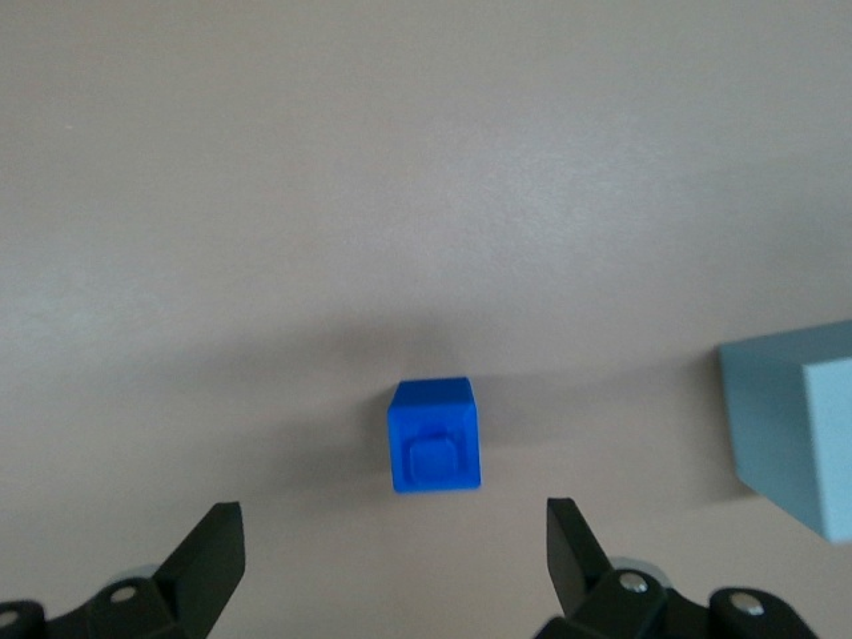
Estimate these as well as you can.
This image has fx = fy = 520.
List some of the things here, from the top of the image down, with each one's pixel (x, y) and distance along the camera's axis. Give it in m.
blue plastic block: [788, 396], 0.261 m
blue plastic block: [433, 424], 0.265 m

